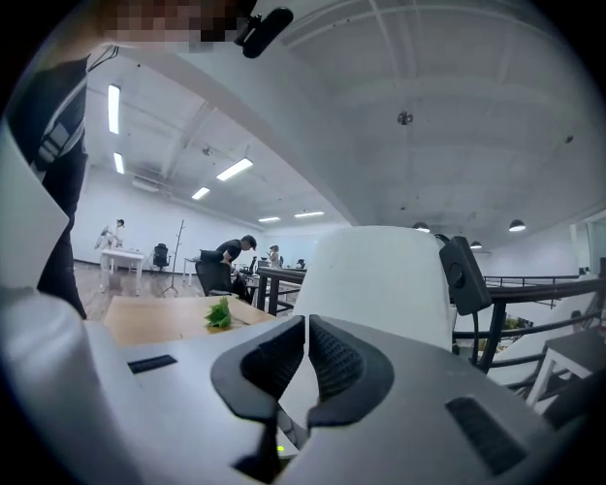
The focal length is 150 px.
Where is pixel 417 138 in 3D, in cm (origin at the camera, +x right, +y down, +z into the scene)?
(225.8, -208.2, 210.2)

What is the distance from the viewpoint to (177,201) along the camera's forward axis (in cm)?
505.2

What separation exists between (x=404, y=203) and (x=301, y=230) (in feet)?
13.666

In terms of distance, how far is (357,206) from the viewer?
3.365 meters

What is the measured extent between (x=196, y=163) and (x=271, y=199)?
2954 mm

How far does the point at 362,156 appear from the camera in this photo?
302.7 cm

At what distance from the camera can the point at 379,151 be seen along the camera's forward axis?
275.6 cm

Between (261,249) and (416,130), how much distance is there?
6817 mm

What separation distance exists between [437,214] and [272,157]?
19.774 ft

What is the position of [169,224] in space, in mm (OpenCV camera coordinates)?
(-5470, -740, 4812)

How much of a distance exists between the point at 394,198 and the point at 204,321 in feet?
17.633

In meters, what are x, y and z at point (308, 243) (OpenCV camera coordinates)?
(0.240, 0.062, 6.032)

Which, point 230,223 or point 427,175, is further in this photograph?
point 230,223

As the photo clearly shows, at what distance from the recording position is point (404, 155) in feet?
8.620

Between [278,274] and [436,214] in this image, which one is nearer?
[278,274]

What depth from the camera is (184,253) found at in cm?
523.1

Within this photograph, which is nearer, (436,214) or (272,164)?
(272,164)

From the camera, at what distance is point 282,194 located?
5.189 meters

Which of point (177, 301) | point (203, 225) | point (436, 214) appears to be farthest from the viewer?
point (203, 225)

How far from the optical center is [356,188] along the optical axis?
319.1 centimetres

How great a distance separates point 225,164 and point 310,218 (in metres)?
3.811

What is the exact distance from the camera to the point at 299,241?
6233 mm

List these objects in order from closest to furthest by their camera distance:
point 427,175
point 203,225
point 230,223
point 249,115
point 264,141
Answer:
point 249,115 → point 264,141 → point 427,175 → point 203,225 → point 230,223
